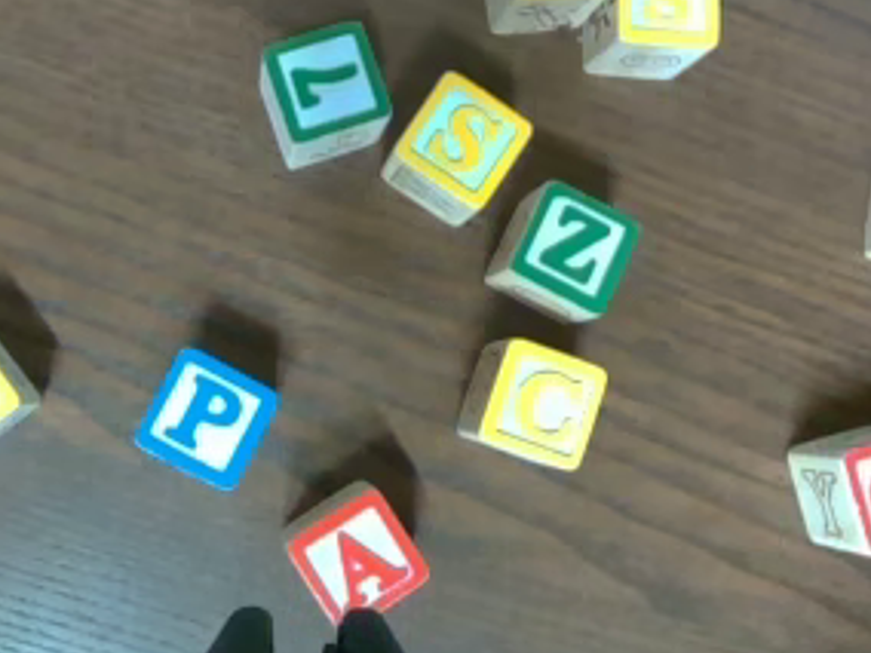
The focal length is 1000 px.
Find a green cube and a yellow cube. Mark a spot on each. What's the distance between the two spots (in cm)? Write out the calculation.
Green cube: pixel (565, 252), depth ≈ 28.0 cm
Yellow cube: pixel (538, 390), depth ≈ 27.6 cm
Offset across the image ≈ 3.9 cm
Depth offset = 28.0 − 27.6 = 0.4 cm
Total distance = √(offset across the image² + depth offset²) = √(3.9² + 0.4²) = 3.9 cm
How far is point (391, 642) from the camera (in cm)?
8.5
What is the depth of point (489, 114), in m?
0.282
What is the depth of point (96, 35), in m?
0.309
